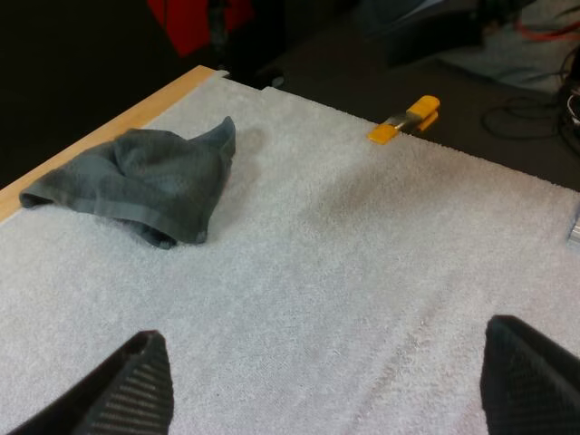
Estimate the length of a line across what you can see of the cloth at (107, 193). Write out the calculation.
Actual span ~ 20.9 cm
Endpoints: (23, 205), (226, 178)
Apparent span = sqrt((226 - 23)**2 + (205 - 178)**2) = 205 px
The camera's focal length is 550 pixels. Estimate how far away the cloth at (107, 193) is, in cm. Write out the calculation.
Depth = focal length * actual span / apparent span = 550 * 20.9 / 205 = 56.1 cm
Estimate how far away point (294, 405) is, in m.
0.423
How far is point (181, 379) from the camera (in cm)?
44.0
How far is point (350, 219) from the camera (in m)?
0.562
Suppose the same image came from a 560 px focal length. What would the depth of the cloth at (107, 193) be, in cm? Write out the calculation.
Depth = focal length * actual span / apparent span = 560 * 20.9 / 205 = 57.1 cm
